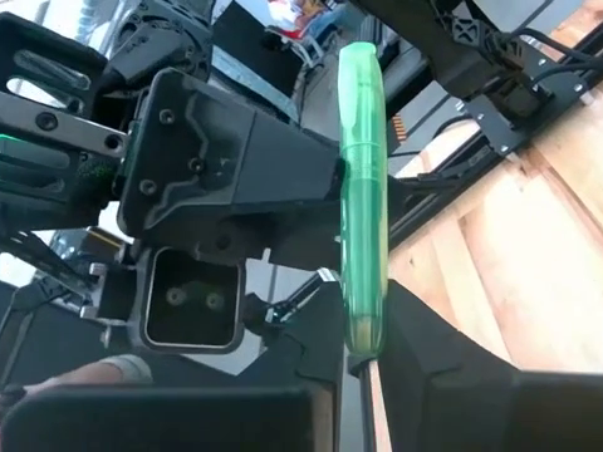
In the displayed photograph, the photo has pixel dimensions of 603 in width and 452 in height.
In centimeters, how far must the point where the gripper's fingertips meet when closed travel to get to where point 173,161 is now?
7.6

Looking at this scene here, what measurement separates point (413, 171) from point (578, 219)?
13.78 inches

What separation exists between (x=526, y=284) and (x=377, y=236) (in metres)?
0.403

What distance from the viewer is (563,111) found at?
489mm

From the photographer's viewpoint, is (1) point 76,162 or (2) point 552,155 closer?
(1) point 76,162

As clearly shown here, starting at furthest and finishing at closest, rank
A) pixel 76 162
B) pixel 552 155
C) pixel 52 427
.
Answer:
pixel 552 155 → pixel 76 162 → pixel 52 427

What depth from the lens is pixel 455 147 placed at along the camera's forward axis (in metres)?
0.666

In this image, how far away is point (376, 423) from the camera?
50.0 cm

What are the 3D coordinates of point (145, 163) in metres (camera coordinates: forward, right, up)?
(0.135, -0.051, 0.020)

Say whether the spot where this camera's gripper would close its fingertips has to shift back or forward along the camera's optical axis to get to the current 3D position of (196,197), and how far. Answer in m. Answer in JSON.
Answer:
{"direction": "forward", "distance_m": 0.027}

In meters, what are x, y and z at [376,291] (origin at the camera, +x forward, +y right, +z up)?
(0.092, 0.017, -0.015)

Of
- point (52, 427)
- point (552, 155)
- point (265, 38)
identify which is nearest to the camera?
point (52, 427)

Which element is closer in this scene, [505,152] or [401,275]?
[505,152]

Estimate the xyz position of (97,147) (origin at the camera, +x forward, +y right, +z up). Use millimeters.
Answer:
(140, -69, 27)

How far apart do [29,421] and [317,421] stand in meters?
0.025

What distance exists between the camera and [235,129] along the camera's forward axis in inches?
4.98

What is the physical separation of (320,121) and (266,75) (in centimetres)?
150.1

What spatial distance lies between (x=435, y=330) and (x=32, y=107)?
5.37 inches

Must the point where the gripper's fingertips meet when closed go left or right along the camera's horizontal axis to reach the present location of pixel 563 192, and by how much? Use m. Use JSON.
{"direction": "right", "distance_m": 0.282}

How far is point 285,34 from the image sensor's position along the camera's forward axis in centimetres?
509.1

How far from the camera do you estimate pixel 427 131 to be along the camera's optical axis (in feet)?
2.535

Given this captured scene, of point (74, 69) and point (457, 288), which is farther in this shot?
point (457, 288)

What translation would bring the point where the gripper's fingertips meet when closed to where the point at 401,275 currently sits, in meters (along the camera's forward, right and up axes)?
(0.507, 0.139, -0.057)

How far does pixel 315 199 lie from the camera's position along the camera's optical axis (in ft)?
0.349

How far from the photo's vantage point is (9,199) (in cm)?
13.3

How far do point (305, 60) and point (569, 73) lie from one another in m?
5.154

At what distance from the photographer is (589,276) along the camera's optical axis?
372 millimetres
